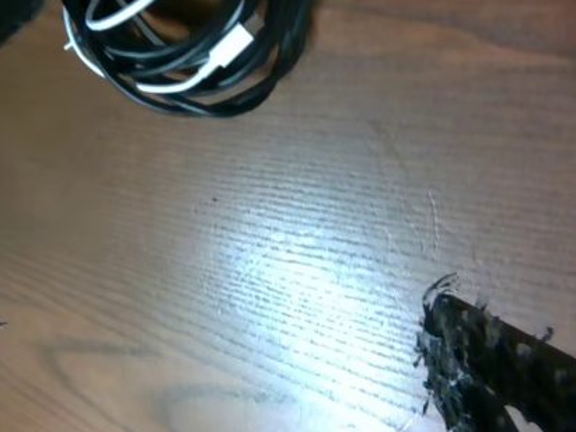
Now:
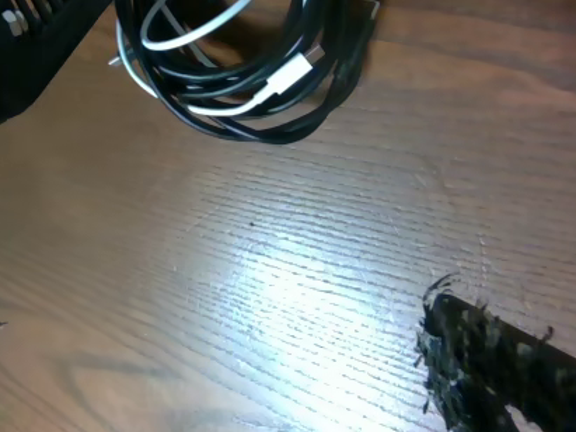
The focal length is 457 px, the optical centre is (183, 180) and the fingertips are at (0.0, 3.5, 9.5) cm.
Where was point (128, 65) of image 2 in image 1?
[76, 47]
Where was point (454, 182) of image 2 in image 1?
[403, 145]
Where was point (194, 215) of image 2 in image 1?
[159, 194]
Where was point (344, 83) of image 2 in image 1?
[288, 52]
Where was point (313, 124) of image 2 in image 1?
[260, 95]
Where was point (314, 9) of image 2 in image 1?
out of view
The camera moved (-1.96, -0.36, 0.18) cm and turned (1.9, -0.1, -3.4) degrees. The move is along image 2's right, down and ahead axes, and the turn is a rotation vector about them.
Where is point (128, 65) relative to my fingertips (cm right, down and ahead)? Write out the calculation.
Same point in image 1: (76, 47)
Lens distortion: small
Without the rotation = (76, 47) rotated by (-1.9, 0.1, 3.4) degrees = (85, 57)
Disparity in x = 85 - 128 = -43 px
Pixels from centre = 85 - 183 = -98 px
Depth = (focal length * move right - pixels from centre * move ahead) / disparity = (457 * (-1.96) - (-98) * 0.18) / (-43) = (-895.72 - (-17.64)) / (-43) = -878.08 / (-43) = 20.4 cm
Right of the camera = (x - centre x) * depth / focal length = (128 - 183) * 20.4 / 457 = -2.5 cm
Down from the camera = (y - centre y) * depth / focal length = (65 - 180) * 20.4 / 457 = -5.1 cm
Offset = (right, down, depth) - fingertips = (-2.5, -5.1, 20.4) - (0.0, 3.5, 9.5) = (-2.5, -8.6, 10.9) cm
If I closed now, would that point be between the fingertips? no
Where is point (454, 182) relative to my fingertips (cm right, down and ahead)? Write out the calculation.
Same point in image 1: (403, 145)
Lens distortion: small
Without the rotation = (403, 145) rotated by (-1.9, 0.1, 3.4) degrees = (405, 173)
Disparity in x = 405 - 454 = -49 px
Pixels from centre = 405 - 183 = 222 px
Depth = (focal length * move right - pixels from centre * move ahead) / disparity = (457 * (-1.96) - 222 * 0.18) / (-49) = (-895.72 - 39.96) / (-49) = -935.68 / (-49) = 19.1 cm
Right of the camera = (x - centre x) * depth / focal length = (454 - 183) * 19.1 / 457 = 11.3 cm
Down from the camera = (y - centre y) * depth / focal length = (182 - 180) * 19.1 / 457 = 0.1 cm
Offset = (right, down, depth) - fingertips = (11.3, 0.1, 19.1) - (0.0, 3.5, 9.5) = (11.3, -3.4, 9.6) cm
If I closed now, would that point be between the fingertips? no
